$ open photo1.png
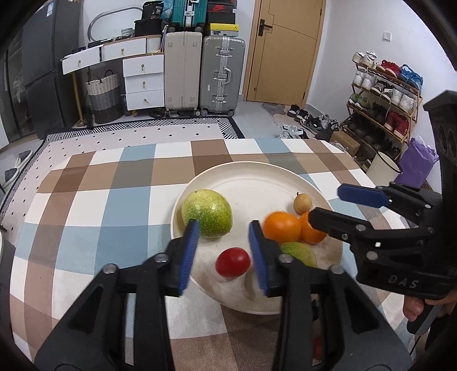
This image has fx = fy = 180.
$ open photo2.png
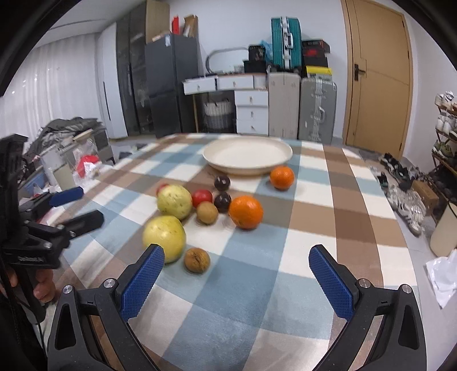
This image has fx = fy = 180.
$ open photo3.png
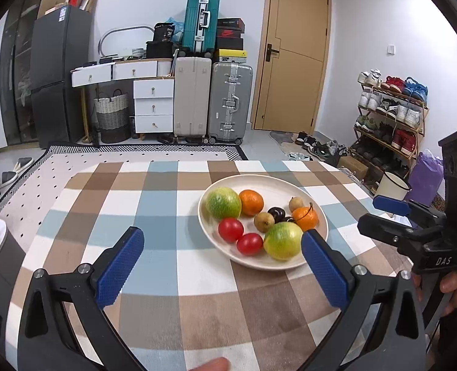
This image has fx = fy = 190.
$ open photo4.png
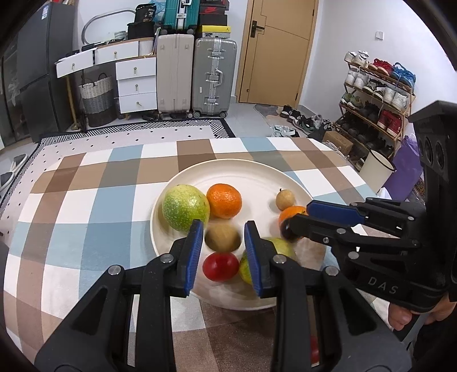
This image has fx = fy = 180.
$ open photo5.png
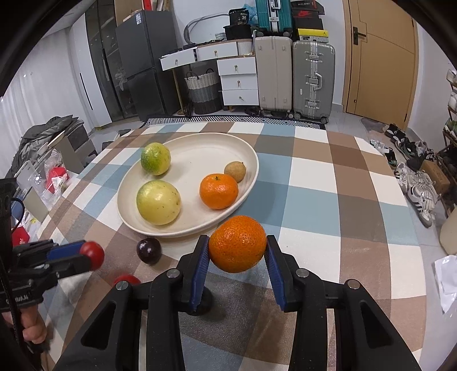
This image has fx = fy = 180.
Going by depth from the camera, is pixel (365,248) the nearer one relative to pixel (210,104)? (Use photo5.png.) Yes
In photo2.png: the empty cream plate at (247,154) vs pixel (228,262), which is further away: The empty cream plate at (247,154)
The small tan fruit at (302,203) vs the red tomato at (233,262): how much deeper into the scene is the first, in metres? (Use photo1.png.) 0.084 meters
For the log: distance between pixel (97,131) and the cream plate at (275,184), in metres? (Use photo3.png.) 2.070 meters
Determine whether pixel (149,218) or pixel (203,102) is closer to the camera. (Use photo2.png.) Pixel (149,218)
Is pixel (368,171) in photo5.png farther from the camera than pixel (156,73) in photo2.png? No
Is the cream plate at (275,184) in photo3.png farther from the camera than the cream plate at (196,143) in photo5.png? Yes
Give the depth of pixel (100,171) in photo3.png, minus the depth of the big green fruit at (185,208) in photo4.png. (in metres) 0.208 meters
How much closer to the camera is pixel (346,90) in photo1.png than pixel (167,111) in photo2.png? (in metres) 0.581 meters
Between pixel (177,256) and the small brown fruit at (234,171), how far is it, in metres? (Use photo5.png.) 0.127 meters
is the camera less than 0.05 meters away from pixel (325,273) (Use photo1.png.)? No
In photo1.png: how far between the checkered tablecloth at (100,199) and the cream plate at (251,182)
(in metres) 0.245 meters
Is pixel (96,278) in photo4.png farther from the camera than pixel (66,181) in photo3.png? No
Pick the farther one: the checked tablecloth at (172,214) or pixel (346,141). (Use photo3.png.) Pixel (346,141)
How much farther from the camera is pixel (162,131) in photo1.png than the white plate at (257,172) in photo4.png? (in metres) 1.143 meters
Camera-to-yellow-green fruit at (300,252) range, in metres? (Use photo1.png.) 0.143 meters
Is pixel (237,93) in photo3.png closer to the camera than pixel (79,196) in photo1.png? No
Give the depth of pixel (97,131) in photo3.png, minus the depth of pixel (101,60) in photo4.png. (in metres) 0.634 meters
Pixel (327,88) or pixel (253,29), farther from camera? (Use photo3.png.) Pixel (327,88)
